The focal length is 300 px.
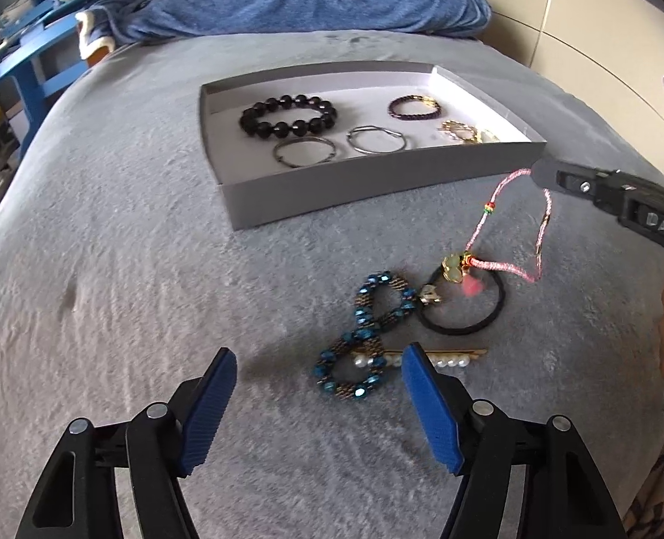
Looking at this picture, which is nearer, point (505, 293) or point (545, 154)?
point (505, 293)

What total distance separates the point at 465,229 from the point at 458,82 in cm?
24.2

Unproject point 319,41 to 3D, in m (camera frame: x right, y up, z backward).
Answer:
(-0.020, 0.468, -0.475)

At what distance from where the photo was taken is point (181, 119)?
25.9 centimetres

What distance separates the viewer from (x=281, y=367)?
0.410 feet

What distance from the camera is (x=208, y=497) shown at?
86mm

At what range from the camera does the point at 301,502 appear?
89 millimetres

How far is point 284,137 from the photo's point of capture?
224 millimetres

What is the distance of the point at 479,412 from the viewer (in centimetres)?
7.0

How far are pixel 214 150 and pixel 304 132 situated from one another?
2.99 inches

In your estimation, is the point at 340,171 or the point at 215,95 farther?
the point at 215,95

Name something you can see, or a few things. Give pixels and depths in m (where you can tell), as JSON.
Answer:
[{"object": "blue bead bracelet", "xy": [362, 338]}, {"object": "dark purple bracelet", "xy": [414, 107]}, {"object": "pearl hair pin", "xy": [449, 360], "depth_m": 0.128}, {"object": "cream wall", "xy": [583, 40]}, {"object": "pink cord bracelet", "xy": [506, 227]}, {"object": "grey tray", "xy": [320, 195], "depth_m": 0.169}]

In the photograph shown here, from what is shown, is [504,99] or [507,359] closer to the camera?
[507,359]

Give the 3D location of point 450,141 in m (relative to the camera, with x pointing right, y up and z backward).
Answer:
(0.113, 0.122, -0.246)

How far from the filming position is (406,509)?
0.289ft

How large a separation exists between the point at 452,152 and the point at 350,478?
0.196 metres

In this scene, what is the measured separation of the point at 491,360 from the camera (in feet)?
0.425

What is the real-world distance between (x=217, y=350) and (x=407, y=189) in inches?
6.20
